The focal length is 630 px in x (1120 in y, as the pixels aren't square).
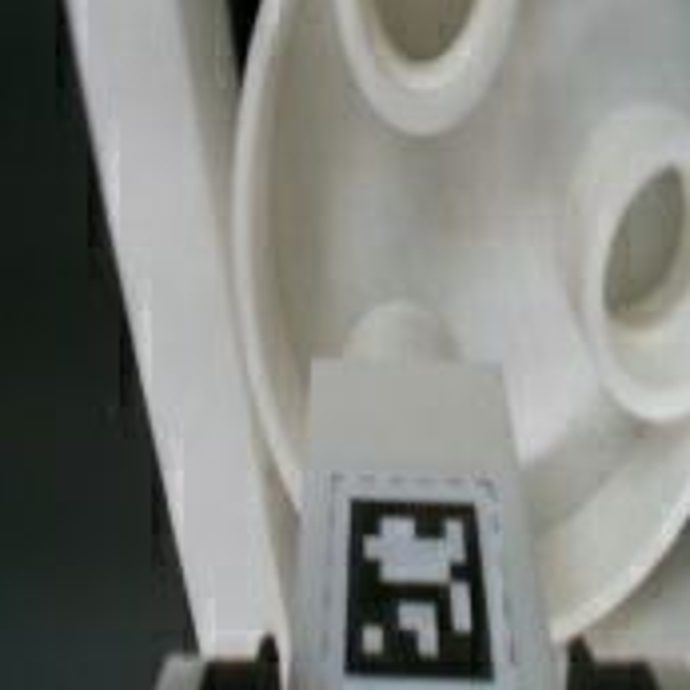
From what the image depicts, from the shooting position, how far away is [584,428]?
5.76 inches

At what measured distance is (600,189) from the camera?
0.12 m

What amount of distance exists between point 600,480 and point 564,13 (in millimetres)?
61

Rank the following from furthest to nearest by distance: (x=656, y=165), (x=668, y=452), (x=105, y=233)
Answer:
(x=105, y=233), (x=668, y=452), (x=656, y=165)

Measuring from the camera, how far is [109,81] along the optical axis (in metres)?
0.12

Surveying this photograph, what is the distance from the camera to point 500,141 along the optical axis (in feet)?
0.45

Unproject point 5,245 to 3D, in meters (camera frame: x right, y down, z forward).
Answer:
(-0.083, -0.014, 0.161)

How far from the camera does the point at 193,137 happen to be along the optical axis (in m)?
0.12

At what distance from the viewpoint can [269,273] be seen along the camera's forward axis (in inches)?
5.41

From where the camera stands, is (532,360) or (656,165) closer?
(656,165)

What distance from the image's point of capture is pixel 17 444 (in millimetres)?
172

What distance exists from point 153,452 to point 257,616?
0.04 metres

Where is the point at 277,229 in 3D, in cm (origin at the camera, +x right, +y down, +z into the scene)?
(-1.5, -1.4, 14.0)

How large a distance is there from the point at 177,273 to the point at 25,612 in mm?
94

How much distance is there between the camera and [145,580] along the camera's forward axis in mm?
176

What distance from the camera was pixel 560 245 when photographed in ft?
0.45

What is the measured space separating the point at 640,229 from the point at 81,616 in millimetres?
156

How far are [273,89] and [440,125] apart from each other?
33 millimetres

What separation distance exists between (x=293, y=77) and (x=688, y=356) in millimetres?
88

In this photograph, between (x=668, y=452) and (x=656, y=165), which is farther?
(x=668, y=452)

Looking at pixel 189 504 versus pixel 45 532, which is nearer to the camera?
pixel 189 504

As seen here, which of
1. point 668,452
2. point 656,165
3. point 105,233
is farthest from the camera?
point 105,233

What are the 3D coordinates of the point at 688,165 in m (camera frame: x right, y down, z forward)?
(0.063, -0.019, 0.113)
